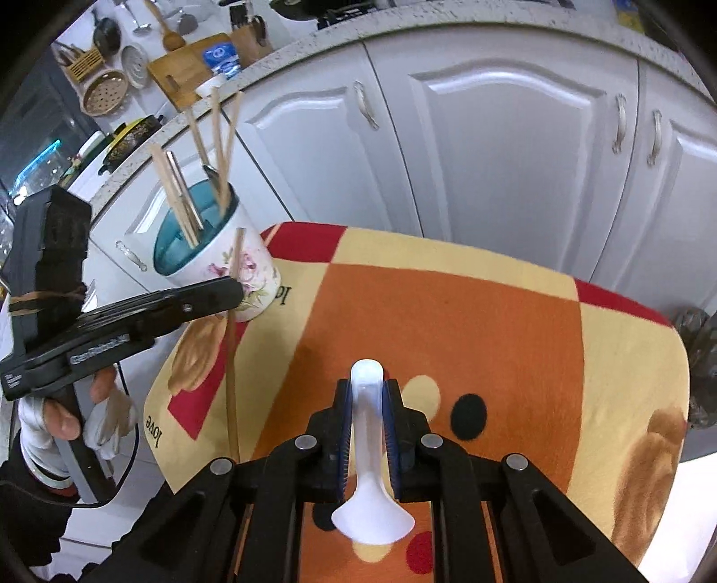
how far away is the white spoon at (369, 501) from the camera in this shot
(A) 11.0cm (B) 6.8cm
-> A
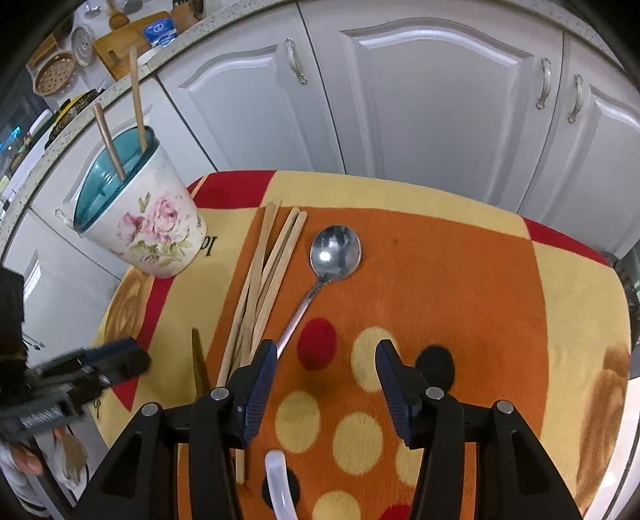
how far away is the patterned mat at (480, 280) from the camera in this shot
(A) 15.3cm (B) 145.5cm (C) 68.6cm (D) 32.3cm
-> A
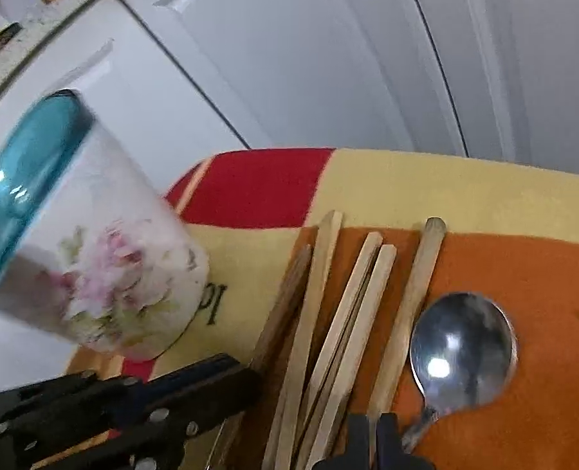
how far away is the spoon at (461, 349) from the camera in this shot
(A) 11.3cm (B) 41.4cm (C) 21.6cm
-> A
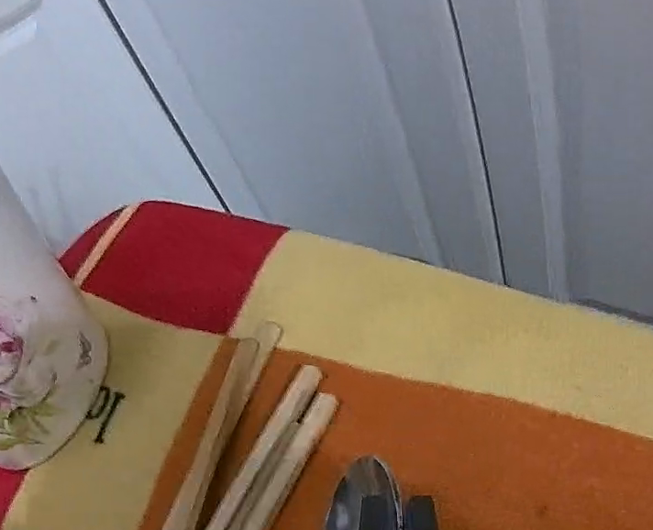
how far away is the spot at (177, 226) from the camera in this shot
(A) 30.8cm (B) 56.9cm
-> A
